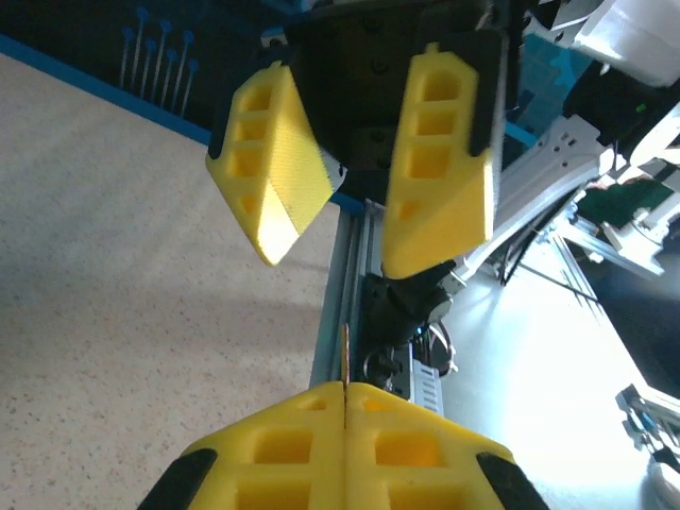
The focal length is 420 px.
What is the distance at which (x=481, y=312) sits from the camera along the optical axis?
0.697 meters

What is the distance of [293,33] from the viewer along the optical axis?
146 mm

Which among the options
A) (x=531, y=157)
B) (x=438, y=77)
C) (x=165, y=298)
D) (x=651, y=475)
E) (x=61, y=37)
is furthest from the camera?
(x=61, y=37)

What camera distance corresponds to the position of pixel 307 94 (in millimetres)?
150

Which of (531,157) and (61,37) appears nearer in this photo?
(531,157)

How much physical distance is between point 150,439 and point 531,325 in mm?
640

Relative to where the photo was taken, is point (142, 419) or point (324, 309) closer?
point (142, 419)

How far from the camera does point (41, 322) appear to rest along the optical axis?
1.210ft

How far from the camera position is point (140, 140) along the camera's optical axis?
623mm

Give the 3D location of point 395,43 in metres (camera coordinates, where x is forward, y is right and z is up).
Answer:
(0.140, 0.019, 0.072)

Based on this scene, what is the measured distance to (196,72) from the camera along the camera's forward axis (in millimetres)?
688

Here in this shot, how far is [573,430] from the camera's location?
1.909 feet

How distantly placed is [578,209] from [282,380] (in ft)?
4.011

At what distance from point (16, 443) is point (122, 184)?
336 millimetres

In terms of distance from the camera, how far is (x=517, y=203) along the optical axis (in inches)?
16.10

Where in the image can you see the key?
(345, 361)

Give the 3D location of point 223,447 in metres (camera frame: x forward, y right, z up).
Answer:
(0.065, -0.018, -0.030)

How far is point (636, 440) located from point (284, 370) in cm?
57.1
